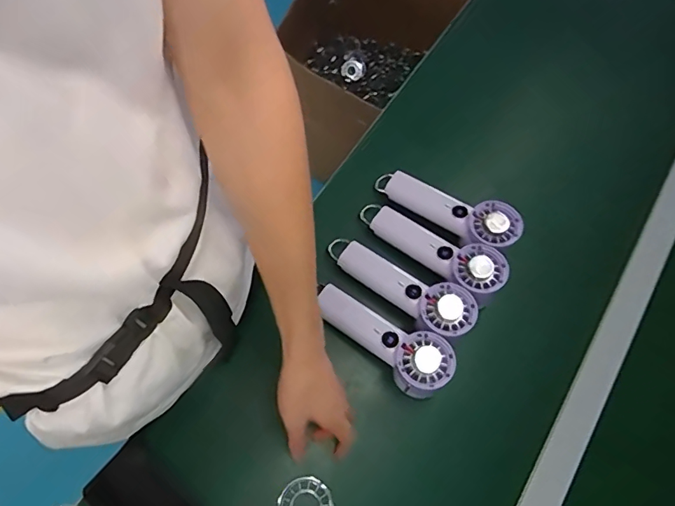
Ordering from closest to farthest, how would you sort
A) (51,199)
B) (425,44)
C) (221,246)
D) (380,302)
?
1. (51,199)
2. (221,246)
3. (380,302)
4. (425,44)

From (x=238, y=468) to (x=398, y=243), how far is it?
423 mm

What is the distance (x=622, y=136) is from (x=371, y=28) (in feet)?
2.200

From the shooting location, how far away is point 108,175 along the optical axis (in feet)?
0.863

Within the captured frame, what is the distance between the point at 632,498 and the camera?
2.206 ft

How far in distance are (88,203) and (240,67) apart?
0.122 meters

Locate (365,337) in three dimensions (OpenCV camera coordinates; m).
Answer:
(0.032, 0.098, 0.555)

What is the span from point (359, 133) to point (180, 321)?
2.539 ft

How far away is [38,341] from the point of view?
28.0cm

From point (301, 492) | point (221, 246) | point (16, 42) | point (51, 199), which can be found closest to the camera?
point (16, 42)

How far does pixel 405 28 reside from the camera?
1.231 metres

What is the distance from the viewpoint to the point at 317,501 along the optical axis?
0.513 m

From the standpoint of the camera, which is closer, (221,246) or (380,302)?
(221,246)

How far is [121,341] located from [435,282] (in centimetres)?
37.1

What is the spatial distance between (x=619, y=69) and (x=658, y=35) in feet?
0.406

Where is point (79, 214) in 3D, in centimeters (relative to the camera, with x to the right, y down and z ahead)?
(-14.1, -2.1, 24.9)

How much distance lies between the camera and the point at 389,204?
0.636 m

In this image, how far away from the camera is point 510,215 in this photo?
0.598m

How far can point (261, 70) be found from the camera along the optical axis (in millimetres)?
296

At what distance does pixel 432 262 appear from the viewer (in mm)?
594

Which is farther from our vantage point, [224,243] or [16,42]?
[224,243]

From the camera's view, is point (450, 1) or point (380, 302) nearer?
point (380, 302)

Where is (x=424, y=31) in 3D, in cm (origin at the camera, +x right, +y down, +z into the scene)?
(21.2, -54.6, 118.8)
